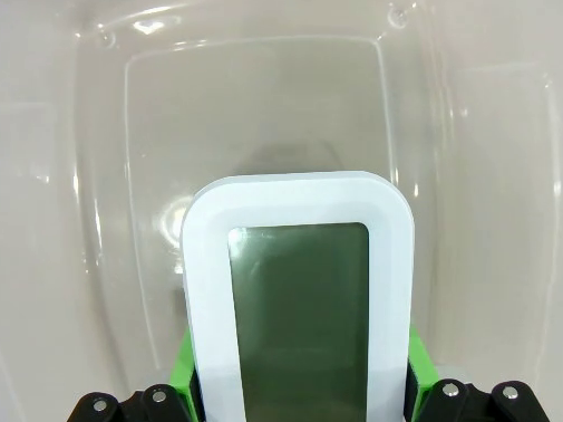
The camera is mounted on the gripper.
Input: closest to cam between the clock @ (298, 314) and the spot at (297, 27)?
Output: The clock @ (298, 314)
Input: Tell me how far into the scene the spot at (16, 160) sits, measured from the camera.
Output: 169 millimetres
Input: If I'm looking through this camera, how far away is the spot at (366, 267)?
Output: 106 millimetres
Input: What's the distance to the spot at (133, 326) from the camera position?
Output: 182 millimetres
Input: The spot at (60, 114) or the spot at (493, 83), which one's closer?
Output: The spot at (493, 83)
